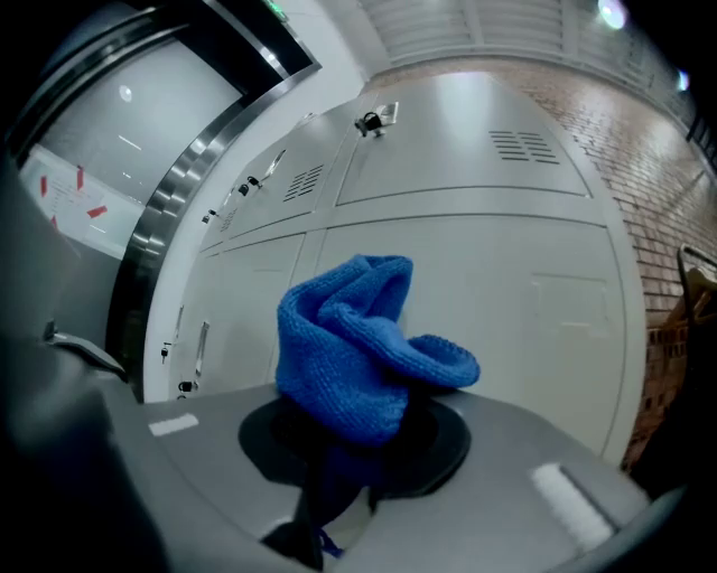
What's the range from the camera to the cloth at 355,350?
2.4 inches
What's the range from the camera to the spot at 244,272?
8.9 inches
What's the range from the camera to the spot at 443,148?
5.6 inches
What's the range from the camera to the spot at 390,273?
3.6 inches
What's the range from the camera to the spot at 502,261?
3.6 inches
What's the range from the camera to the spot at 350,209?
6.5 inches
